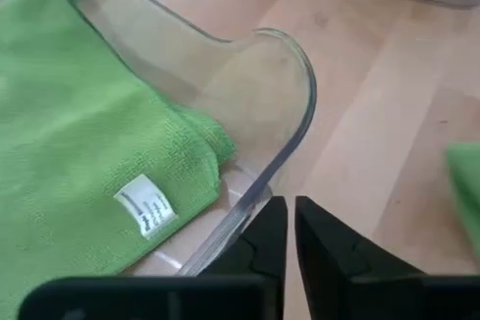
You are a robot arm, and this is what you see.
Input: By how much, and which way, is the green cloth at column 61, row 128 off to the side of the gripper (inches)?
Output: Left by 4.9 inches.
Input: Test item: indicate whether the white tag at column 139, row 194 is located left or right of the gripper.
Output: Left.
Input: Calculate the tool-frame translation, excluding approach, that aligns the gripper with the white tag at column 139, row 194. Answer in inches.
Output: Left by 3.0 inches / down by 0.8 inches.
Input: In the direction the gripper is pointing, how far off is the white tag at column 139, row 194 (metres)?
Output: ~0.055 metres.
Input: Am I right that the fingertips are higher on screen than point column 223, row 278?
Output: Yes.
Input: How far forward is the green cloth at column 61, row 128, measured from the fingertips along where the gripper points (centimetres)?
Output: ~7.8 centimetres.
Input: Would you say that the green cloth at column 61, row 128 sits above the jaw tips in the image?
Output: Yes.
